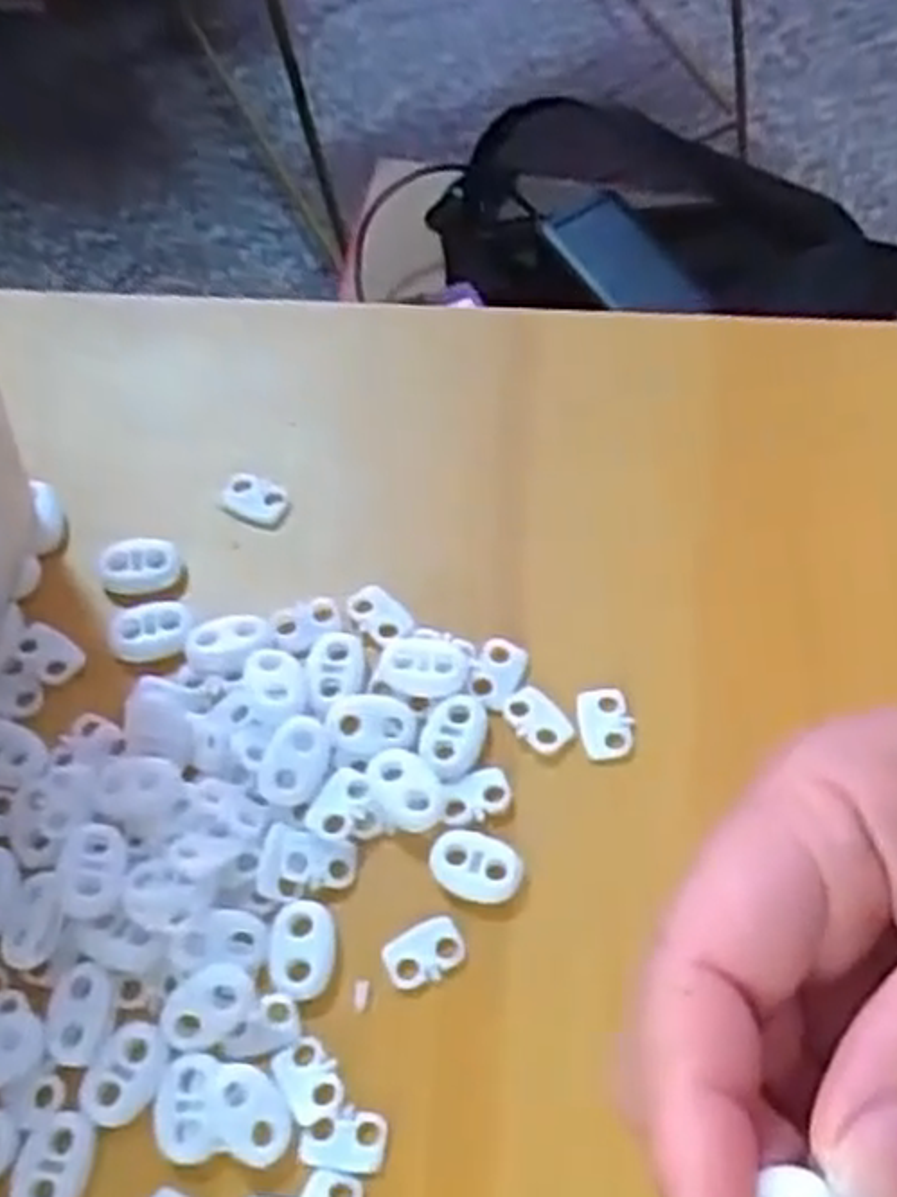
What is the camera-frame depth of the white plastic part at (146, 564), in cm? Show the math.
Edges: (95, 569), (185, 569)
True span across the view: about 2.4 cm
Span in pixels = 185 - 95 = 90 px
Focal length: about 1280 px
Distance = focal length * true span / span in pixels = 1280 * 2.4 / 90 = 34.1 cm
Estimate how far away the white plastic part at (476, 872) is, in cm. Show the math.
Edges: (428, 867), (523, 867)
True span across the view: about 2.3 cm
Span in pixels = 523 - 428 = 95 px
Distance = focal length * true span / span in pixels = 1280 * 2.3 / 95 = 31.0 cm
